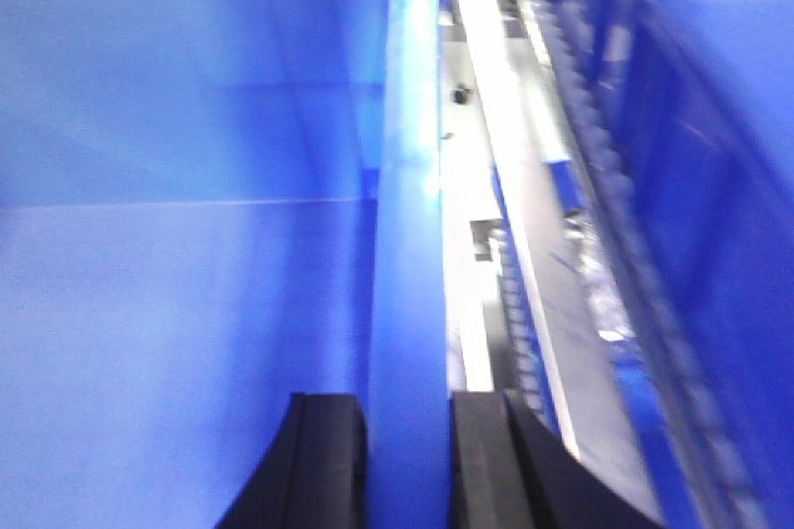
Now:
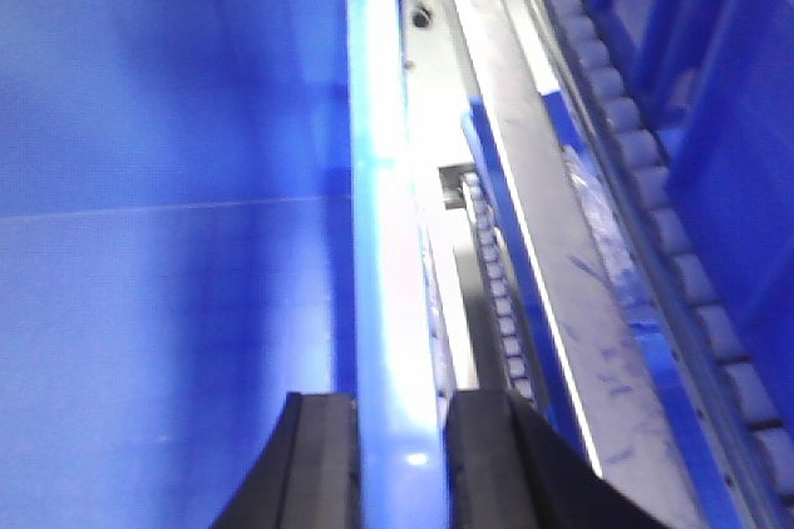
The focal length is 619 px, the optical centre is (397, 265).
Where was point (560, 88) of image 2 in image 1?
[562, 142]
